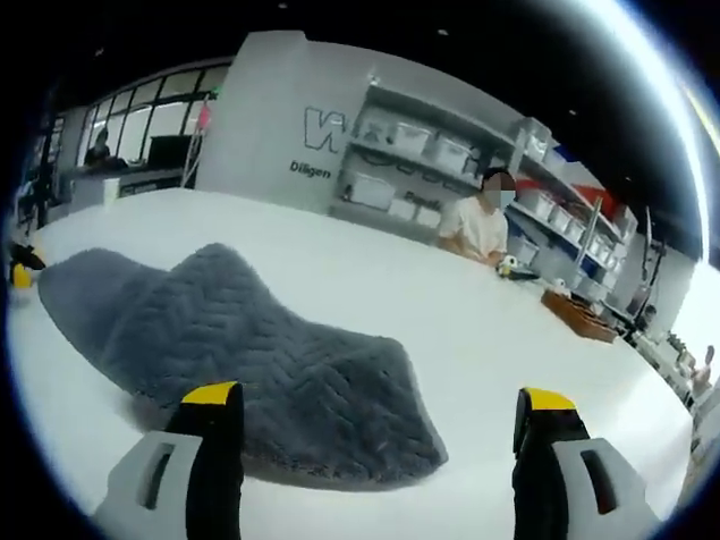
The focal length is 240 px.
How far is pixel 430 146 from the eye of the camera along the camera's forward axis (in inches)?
75.19

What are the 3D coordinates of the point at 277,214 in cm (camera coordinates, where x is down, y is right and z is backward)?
(-18.3, -27.5, -75.0)

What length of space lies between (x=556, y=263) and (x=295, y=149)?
3277mm

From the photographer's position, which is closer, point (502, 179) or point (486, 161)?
point (502, 179)

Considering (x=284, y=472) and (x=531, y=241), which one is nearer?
(x=284, y=472)

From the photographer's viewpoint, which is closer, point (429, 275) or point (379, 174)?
point (429, 275)

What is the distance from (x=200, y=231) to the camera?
1.440ft

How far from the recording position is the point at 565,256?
8.882ft

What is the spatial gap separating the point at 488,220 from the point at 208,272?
5.166 ft

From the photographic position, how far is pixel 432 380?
232 millimetres

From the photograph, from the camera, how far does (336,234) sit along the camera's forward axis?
706mm

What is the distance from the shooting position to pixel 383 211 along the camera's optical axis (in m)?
2.168

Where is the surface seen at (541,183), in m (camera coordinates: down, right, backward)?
(-1.193, 2.377, -2.364)

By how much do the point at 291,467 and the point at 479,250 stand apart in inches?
62.38

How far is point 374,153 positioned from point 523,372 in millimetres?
2505

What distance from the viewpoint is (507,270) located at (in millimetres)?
817

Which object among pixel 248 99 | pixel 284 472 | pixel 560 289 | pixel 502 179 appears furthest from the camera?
pixel 248 99

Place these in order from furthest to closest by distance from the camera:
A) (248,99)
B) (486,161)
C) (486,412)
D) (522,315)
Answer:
(486,161)
(248,99)
(522,315)
(486,412)

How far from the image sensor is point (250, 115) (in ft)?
6.751

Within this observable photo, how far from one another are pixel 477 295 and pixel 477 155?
252.4 centimetres

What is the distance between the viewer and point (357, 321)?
0.308m

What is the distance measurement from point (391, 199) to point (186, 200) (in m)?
1.807

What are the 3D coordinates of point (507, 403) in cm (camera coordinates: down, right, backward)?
(15.5, 17.1, -20.9)
